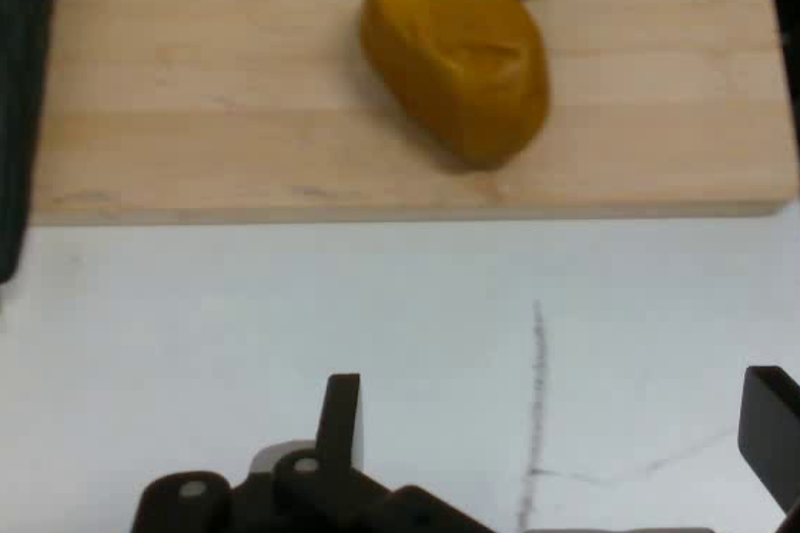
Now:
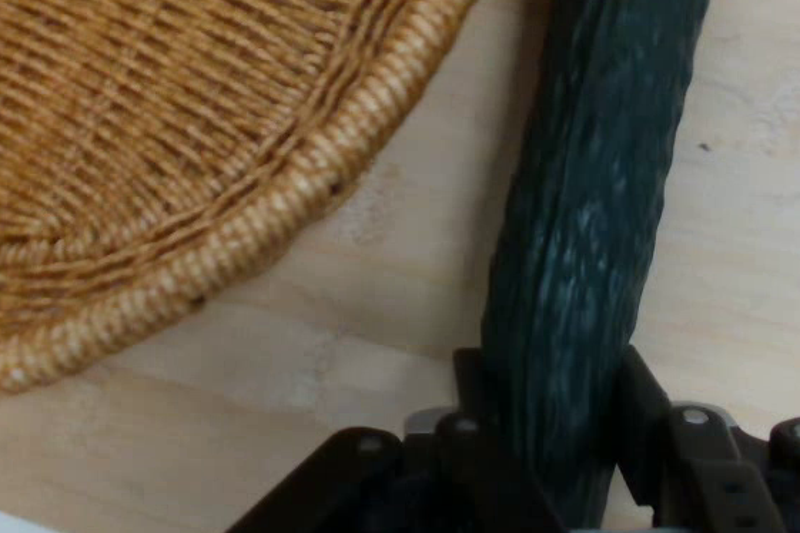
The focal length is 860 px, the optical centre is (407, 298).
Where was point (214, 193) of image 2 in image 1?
out of view
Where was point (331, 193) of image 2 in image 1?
out of view
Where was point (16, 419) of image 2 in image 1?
out of view
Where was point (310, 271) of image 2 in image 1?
out of view
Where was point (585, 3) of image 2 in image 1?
out of view
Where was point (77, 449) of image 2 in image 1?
out of view
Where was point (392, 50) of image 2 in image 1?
out of view
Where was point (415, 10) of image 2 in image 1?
out of view
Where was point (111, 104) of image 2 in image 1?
out of view
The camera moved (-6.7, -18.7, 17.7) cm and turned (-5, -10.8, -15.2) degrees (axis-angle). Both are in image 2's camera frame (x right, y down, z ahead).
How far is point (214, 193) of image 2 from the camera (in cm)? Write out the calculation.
Match in image 1: out of view, so can't triangulate
Depth by eye ≈ 23.0 cm
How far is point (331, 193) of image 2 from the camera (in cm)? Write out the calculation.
Match in image 1: out of view, so can't triangulate
Depth by eye ≈ 16.1 cm
